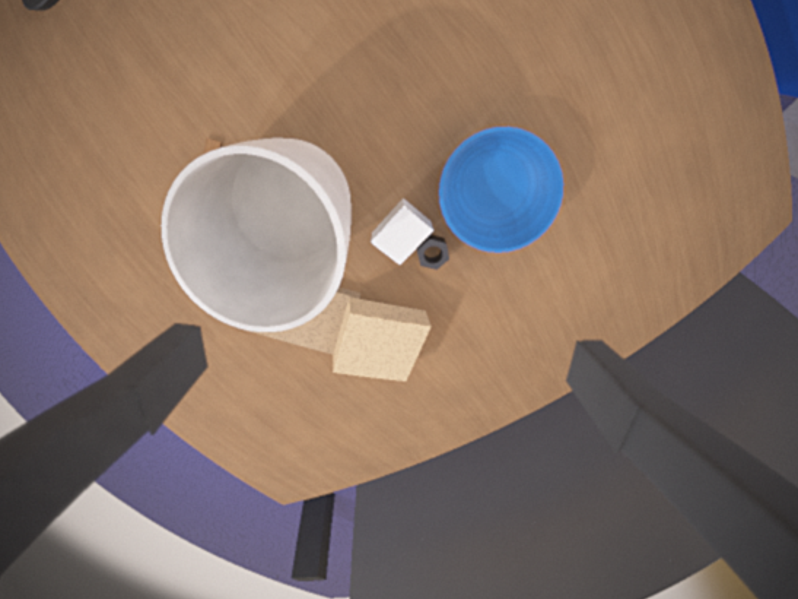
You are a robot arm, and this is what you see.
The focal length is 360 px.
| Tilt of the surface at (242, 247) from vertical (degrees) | 7 |
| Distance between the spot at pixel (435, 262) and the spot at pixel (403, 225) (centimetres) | 5 |
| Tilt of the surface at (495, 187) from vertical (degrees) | 90 |
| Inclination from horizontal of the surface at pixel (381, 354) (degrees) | 9 |
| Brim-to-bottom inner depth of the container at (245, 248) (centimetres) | 9 |
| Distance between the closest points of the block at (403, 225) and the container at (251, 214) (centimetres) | 2 |
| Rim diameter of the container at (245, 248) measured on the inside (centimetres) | 12 |
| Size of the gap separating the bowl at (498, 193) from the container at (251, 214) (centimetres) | 7 |
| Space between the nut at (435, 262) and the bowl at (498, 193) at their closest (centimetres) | 2 |
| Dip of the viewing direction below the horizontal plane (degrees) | 58 |
